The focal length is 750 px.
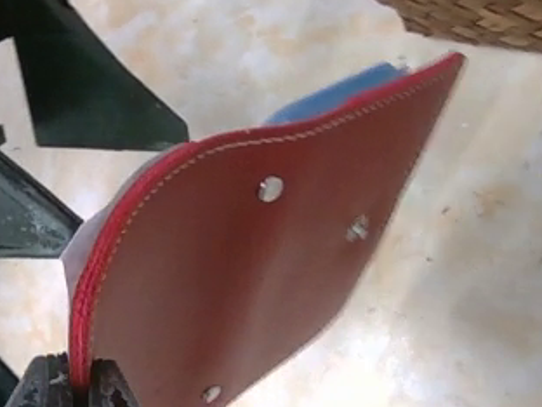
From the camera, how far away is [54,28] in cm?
30.7

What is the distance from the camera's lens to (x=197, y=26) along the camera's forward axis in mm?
412

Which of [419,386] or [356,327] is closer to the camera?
[419,386]

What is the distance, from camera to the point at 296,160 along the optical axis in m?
0.161

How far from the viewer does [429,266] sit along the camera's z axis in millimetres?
309

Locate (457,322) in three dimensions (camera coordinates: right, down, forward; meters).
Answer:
(0.067, 0.045, 0.298)

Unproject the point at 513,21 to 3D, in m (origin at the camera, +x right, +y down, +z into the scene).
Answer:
(0.072, -0.055, 0.257)

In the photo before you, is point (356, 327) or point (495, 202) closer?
point (495, 202)

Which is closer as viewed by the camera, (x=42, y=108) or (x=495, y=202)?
(x=495, y=202)

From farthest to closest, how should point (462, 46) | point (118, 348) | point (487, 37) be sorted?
point (462, 46) → point (487, 37) → point (118, 348)

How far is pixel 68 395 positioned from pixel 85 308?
0.016 m

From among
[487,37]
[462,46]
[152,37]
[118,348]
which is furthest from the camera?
[152,37]

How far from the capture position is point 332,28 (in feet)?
1.171

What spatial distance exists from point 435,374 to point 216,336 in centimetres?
14.8

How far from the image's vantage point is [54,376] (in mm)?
119

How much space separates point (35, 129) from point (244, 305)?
19.5 centimetres

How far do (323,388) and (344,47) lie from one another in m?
0.149

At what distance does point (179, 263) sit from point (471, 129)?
0.188 metres

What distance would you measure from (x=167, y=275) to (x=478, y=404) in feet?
0.586

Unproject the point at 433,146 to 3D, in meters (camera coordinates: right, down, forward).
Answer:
(0.061, -0.021, 0.317)

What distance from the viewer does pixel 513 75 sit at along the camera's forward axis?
30.3cm

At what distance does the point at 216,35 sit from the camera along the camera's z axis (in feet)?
1.319

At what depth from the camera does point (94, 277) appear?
125mm
